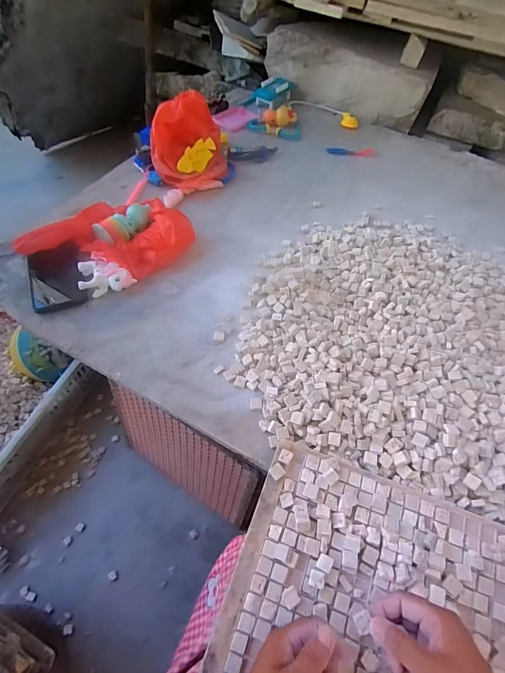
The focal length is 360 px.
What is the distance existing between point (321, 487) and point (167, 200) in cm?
61.4

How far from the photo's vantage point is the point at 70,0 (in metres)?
0.98

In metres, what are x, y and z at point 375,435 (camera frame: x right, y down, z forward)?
(0.155, 0.124, 0.447)

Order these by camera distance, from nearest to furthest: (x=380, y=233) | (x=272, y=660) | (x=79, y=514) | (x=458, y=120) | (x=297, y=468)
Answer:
(x=272, y=660) → (x=297, y=468) → (x=380, y=233) → (x=79, y=514) → (x=458, y=120)

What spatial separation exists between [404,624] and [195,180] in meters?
0.78

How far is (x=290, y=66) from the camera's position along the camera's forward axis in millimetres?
1002

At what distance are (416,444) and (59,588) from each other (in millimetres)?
805

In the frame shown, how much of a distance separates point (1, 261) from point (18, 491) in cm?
57.2

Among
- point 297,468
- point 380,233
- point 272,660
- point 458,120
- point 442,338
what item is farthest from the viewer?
point 458,120

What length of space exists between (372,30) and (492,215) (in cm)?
61.5

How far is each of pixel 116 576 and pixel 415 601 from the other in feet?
2.30

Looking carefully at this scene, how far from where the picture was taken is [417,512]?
40.8 centimetres

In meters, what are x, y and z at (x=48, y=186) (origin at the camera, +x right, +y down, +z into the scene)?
(-0.903, -0.665, 1.577)

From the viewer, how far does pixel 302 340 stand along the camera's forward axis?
0.54 meters

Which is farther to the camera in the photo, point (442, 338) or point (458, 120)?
point (458, 120)

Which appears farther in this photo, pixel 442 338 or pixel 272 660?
pixel 442 338

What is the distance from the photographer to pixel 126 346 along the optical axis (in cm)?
53.7

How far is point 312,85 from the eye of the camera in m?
1.02

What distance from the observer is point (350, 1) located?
831mm

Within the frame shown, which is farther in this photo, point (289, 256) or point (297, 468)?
point (289, 256)

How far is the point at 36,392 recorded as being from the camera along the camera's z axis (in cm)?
89.9

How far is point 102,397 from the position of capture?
1.02 metres

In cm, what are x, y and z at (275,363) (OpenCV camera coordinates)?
(3.4, 3.9, 52.7)
